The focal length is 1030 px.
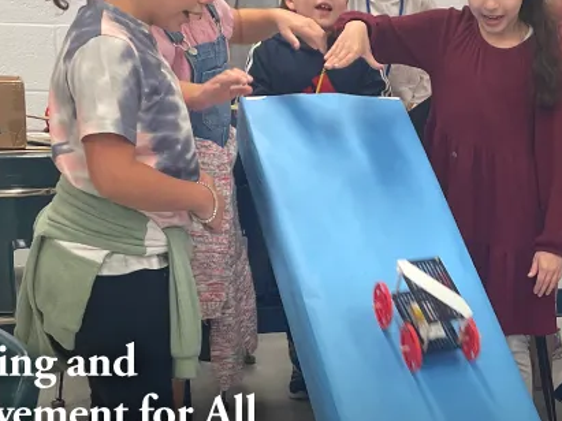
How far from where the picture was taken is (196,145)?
1.74 metres

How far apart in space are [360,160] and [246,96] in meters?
0.30

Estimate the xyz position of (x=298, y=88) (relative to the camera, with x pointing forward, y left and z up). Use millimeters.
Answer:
(2342, -41, 275)

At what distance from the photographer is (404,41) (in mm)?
2139

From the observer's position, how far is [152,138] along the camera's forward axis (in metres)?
1.52

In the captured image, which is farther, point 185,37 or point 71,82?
point 185,37

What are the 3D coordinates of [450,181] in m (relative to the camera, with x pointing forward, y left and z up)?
(2.14, -0.35, 0.06)

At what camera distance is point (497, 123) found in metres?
2.07

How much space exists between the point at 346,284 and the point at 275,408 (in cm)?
104

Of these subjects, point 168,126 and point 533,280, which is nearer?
point 168,126

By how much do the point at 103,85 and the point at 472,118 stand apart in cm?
87

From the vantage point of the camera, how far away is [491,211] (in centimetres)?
212

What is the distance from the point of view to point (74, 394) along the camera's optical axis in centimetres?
285

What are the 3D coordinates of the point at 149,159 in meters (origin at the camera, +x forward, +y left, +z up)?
(1.52, 0.18, 0.07)

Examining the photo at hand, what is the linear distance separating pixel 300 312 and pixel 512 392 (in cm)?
38

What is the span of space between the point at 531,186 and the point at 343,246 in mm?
480

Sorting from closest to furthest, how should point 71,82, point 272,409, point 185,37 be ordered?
point 71,82, point 185,37, point 272,409

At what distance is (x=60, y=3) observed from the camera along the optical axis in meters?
1.71

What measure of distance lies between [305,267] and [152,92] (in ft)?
1.48

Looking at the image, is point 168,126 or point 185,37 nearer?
point 168,126

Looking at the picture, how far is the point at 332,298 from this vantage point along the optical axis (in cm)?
176

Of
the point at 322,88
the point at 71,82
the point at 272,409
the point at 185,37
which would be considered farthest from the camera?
the point at 272,409

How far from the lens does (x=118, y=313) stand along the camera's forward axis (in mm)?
1584
